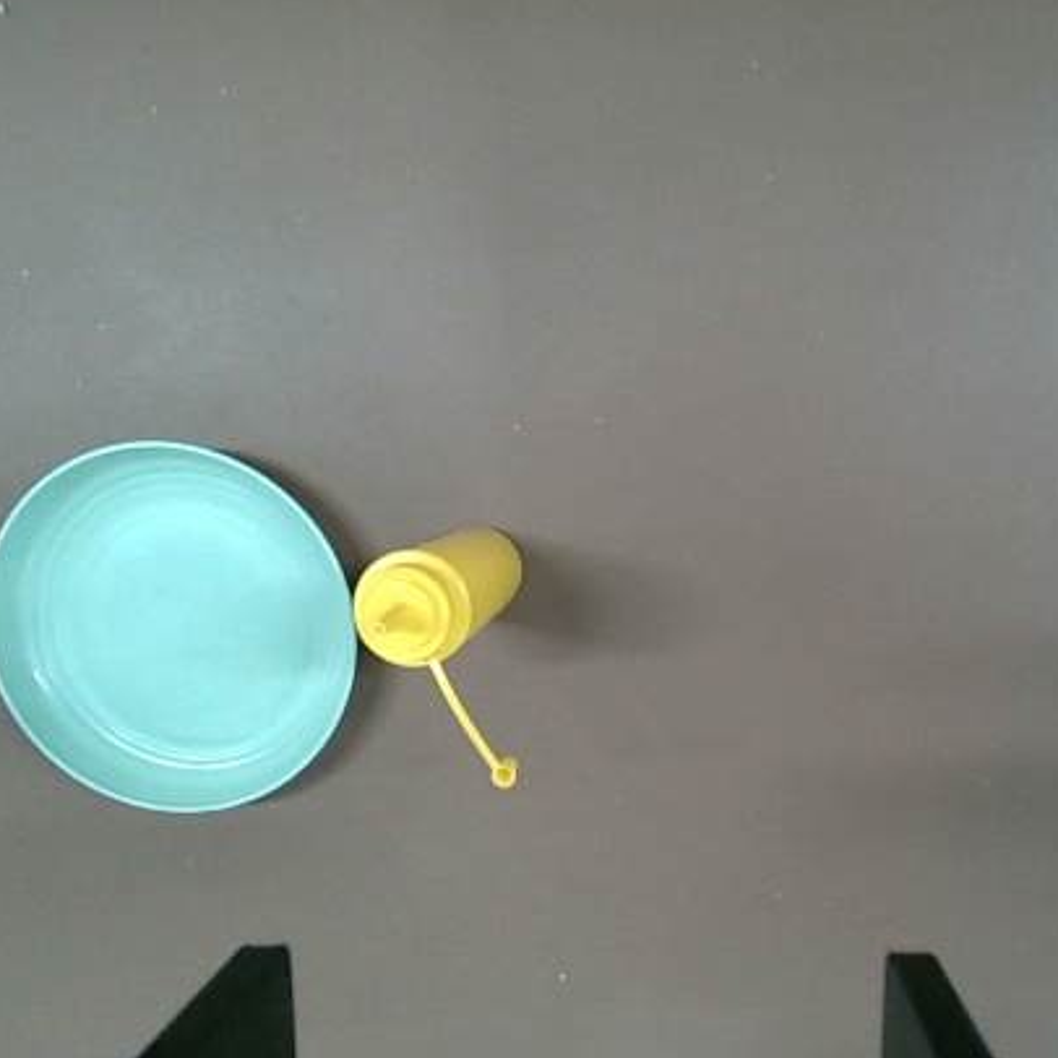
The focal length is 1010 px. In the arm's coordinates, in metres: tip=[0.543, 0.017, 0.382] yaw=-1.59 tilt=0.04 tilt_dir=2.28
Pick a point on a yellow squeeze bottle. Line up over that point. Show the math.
Yellow squeeze bottle: pixel (444, 595)
Where the gripper would land: (657, 616)
Gap right in the picture ≈ -0.078 m
Gap up in the picture ≈ 0.033 m
Picture right, in the arm's axes = (cos(yaw), sin(yaw)) = (cos(-1.59), sin(-1.59)) = (-0.019, -1.000)
Picture up, in the arm's axes = (-sin(yaw), cos(yaw)) = (1.000, -0.019)
Move = gap right × picture right + gap up × picture up = -0.078 × (-0.019, -1.000) + 0.033 × (1.000, -0.019) = (0.034, 0.077) m
New position = tip + move = (0.543, 0.017) + (0.034, 0.077) = (0.577, 0.094) m
Length of the move = √(0.034² + 0.077²) = 0.084 m
Lined up to begin with (within 0.02 m)? 0.084 ≥ 0.02, so no
